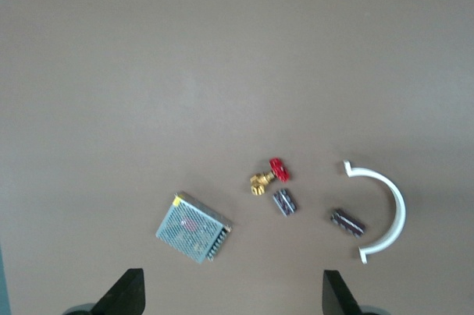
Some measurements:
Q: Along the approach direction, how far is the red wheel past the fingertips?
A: About 39.6 centimetres
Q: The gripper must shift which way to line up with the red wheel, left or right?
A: Right
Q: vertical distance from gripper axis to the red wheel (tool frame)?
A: Up: 3.4 centimetres
